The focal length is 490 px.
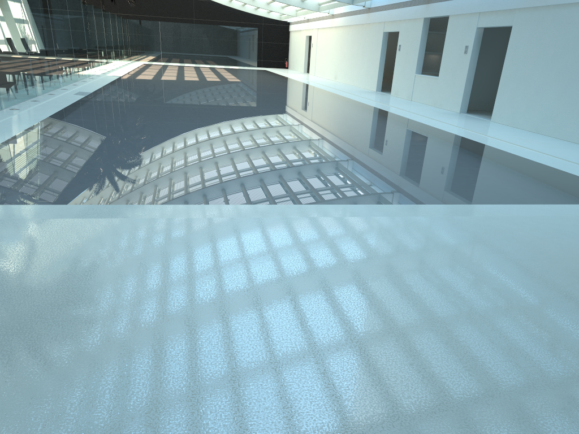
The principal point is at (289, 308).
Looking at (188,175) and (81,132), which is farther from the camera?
(81,132)

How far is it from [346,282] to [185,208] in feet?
7.37

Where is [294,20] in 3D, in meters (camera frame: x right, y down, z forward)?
(0.39, -21.01, 35.93)

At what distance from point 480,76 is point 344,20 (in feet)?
40.5

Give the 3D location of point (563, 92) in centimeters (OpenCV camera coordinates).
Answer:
(598, -471, 1076)

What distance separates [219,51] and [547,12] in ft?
99.7

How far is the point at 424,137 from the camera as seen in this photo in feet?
34.1

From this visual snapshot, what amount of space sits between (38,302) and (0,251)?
98 cm

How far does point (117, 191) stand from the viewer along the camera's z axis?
5.45 meters

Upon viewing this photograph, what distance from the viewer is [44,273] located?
339 centimetres

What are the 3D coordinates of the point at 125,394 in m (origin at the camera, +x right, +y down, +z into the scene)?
(-0.76, 0.40, 2.28)

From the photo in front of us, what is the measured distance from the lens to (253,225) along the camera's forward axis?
4544mm

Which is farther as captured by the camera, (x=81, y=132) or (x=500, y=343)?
(x=81, y=132)

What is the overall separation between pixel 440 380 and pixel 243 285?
4.88ft

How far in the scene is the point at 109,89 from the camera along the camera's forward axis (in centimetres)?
1607

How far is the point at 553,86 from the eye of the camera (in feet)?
36.2

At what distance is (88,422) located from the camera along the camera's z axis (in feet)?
6.91

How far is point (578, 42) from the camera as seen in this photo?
33.7 ft

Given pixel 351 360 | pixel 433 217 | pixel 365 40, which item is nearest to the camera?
pixel 351 360

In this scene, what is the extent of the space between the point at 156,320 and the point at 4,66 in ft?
34.9

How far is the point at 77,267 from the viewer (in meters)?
3.50

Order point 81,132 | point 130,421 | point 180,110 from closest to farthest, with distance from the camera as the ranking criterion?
point 130,421 < point 81,132 < point 180,110

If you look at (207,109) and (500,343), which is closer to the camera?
(500,343)
